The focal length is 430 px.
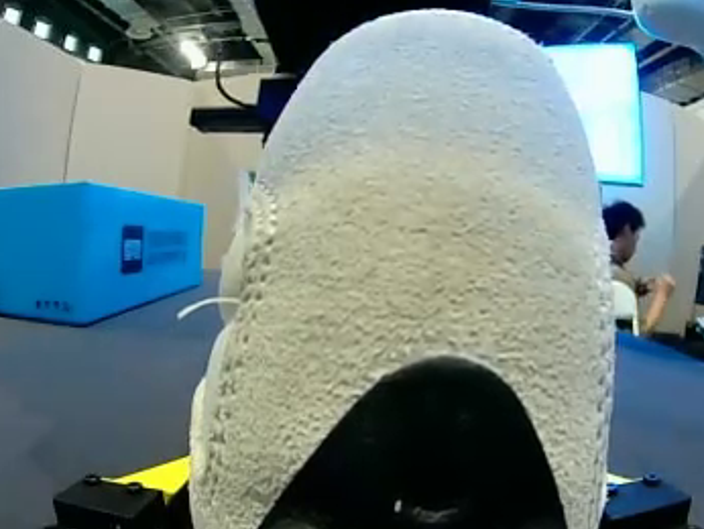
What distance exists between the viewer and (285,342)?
0.059m

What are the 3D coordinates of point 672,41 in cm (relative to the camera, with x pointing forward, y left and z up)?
(35.5, -37.3, 27.7)

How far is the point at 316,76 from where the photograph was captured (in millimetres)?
70

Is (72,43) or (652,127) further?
(72,43)

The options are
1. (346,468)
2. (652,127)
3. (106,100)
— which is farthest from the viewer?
(106,100)

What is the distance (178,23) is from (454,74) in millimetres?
5850

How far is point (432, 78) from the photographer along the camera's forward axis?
0.214 feet

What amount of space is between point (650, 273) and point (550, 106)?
8.452 ft

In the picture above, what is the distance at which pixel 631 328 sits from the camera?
4.748ft

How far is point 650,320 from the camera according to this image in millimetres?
1585

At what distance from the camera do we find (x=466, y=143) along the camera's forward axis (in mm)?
63

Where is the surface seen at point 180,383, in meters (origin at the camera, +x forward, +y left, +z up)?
(0.252, 0.111, -0.074)

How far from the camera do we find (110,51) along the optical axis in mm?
4567

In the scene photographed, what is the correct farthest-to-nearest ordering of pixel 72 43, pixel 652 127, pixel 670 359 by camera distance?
pixel 72 43 → pixel 652 127 → pixel 670 359

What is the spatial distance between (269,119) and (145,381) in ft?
0.609

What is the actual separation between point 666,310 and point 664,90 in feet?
9.242

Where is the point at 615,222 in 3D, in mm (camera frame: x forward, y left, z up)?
(1627, -1146, 201)

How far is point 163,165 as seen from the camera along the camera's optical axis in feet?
8.363

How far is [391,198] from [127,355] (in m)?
0.305

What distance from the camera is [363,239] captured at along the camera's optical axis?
61 mm

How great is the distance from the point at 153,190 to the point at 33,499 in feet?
9.003

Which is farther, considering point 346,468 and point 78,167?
point 78,167
